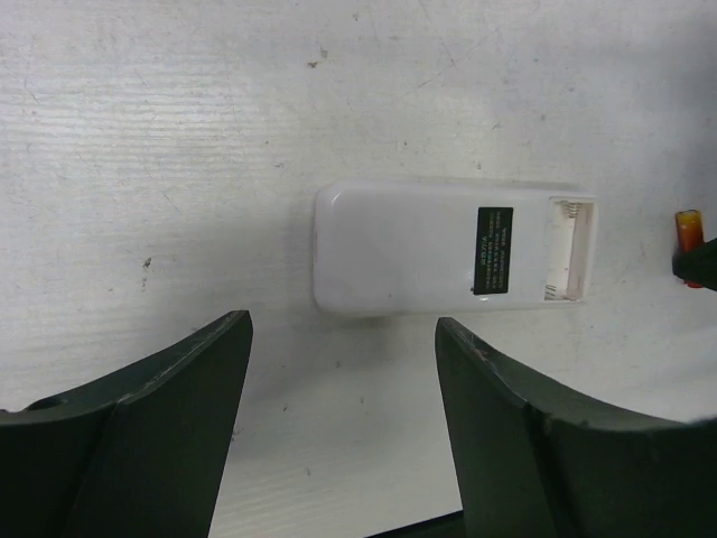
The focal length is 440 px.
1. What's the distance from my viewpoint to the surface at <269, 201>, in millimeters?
172 millimeters
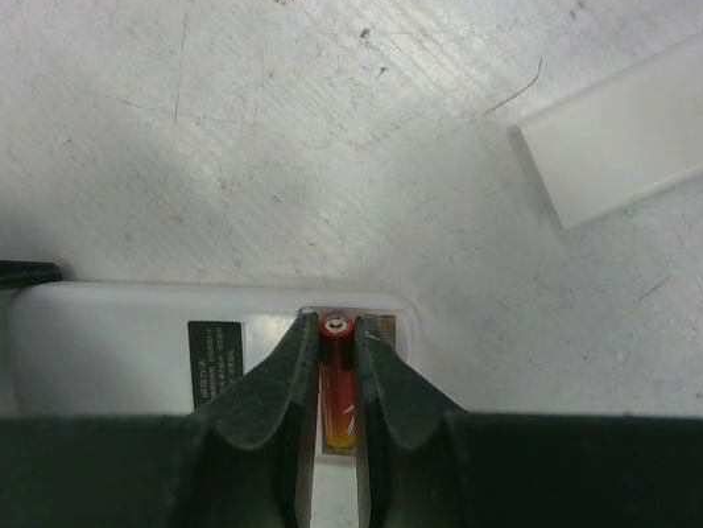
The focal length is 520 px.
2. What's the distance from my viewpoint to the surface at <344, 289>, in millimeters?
164 millimeters
